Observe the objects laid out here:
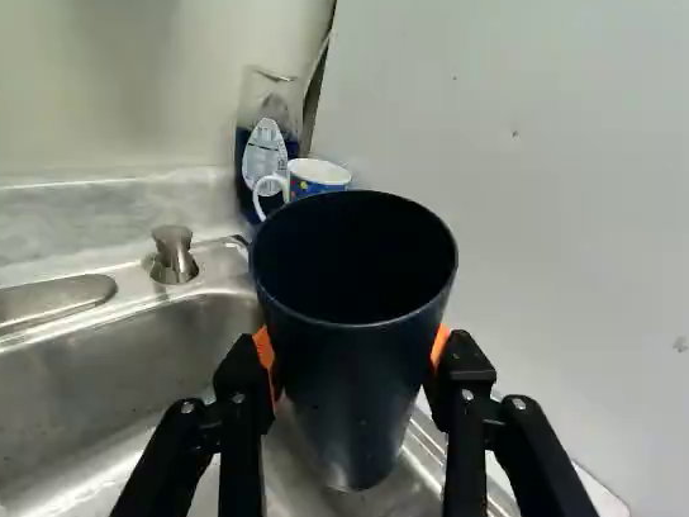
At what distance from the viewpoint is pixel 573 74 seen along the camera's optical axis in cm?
24.3

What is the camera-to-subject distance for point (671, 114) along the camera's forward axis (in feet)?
0.68

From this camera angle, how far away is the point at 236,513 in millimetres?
84

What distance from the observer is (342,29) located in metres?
0.39

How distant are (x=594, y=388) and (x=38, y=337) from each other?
20.47 inches

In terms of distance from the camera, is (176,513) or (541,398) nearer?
(176,513)

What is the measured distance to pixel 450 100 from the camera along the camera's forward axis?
12.48 inches

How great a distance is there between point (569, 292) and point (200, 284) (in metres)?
0.41

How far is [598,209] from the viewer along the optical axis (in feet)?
0.81

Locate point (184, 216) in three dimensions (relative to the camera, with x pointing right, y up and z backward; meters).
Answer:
(-0.232, 0.061, -0.443)

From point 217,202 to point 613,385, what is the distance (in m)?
0.52

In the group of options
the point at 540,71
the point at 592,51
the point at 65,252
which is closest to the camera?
the point at 592,51

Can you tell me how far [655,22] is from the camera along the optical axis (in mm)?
204

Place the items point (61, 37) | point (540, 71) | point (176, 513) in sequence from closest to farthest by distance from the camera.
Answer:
point (176, 513) < point (540, 71) < point (61, 37)

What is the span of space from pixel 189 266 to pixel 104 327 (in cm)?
10.6

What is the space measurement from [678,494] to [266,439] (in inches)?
17.63

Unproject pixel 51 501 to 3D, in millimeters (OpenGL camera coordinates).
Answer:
(-320, -264, -316)

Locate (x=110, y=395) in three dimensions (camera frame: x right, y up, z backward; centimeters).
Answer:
(-26.5, -15.6, -34.2)

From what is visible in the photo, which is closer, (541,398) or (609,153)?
(609,153)

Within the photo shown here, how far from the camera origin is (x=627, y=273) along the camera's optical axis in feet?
0.80

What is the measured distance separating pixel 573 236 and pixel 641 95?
0.374ft

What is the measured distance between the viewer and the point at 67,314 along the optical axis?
0.984 ft

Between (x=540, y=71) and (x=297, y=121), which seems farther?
(x=297, y=121)
